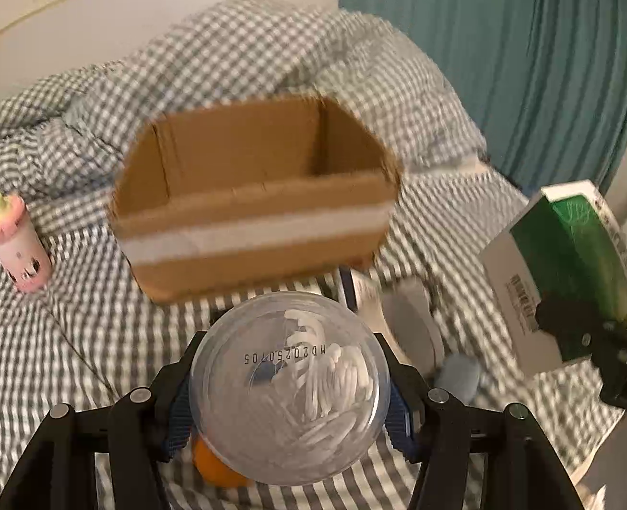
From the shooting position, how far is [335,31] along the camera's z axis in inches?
14.39

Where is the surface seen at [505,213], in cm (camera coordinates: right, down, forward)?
(35.7, -7.8, 46.1)

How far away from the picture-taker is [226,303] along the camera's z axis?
0.32 m

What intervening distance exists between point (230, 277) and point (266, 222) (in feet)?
0.25

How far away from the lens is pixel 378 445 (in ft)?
0.71

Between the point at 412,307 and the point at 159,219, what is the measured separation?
0.27m

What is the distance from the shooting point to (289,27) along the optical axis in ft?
1.11

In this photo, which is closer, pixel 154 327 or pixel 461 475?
pixel 461 475

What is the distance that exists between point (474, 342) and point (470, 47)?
49.07 inches

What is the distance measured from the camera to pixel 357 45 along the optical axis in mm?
388

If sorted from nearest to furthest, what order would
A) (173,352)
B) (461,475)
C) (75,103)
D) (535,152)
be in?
1. (461,475)
2. (173,352)
3. (75,103)
4. (535,152)

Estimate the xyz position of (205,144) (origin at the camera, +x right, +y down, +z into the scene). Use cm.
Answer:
(-15.3, -16.1, 38.6)

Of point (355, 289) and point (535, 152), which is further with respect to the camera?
point (535, 152)

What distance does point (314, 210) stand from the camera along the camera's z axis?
9.77 inches

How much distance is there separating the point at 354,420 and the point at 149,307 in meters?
0.30

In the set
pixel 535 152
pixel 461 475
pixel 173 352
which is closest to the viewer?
pixel 461 475

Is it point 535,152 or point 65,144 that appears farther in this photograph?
point 535,152

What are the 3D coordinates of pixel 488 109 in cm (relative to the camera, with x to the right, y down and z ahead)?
(84.6, -69.0, 110.7)

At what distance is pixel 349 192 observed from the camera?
24.3 cm

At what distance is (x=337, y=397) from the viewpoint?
3.21 inches

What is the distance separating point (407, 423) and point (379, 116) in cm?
43.7

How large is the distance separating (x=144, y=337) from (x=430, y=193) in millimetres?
486

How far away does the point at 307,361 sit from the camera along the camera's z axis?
0.09 meters
